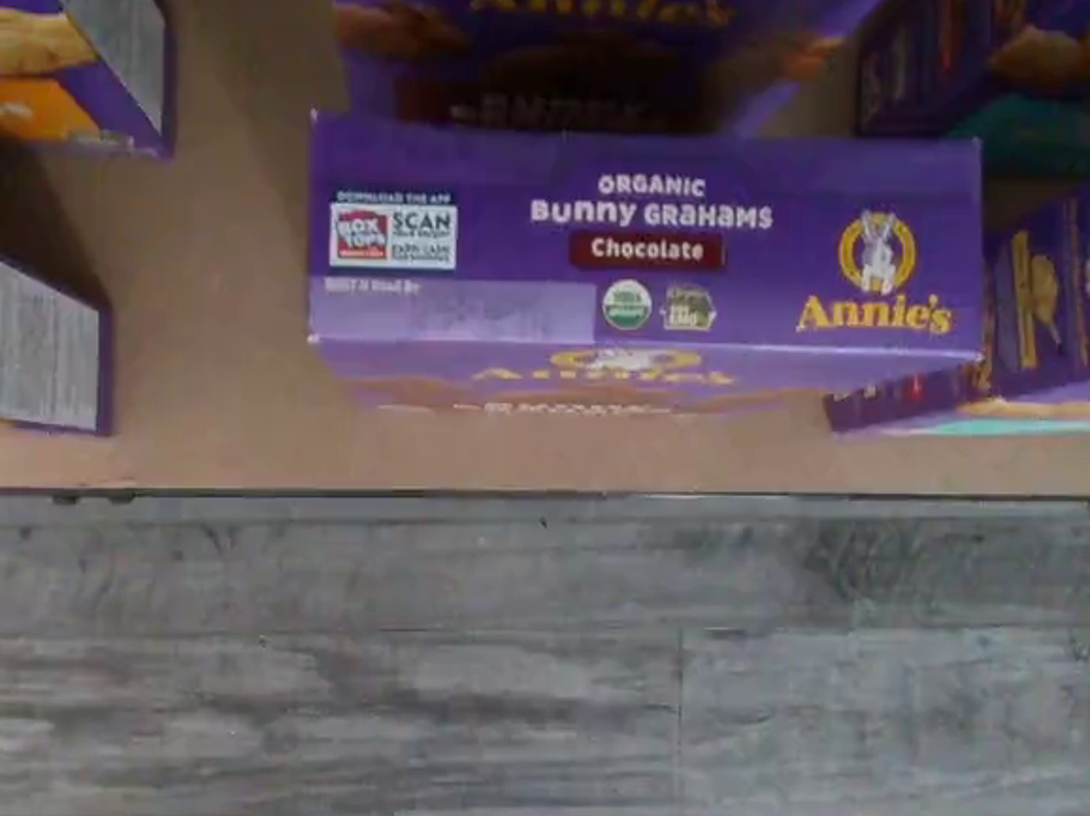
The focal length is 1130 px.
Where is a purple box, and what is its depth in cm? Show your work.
Pixel: (496, 270)
Edge pixels: (309, 258), (980, 286)
Size in the image = sqrt((980 - 309)^2 + (286 - 258)^2) = 672 px
Physical size: about 13.4 cm
Distance from the camera = focal length * physical size / size in the image = 1130 * 13.4 / 672 = 22.5 cm
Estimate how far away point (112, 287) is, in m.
0.42
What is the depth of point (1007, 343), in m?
0.30
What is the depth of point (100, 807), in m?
0.48
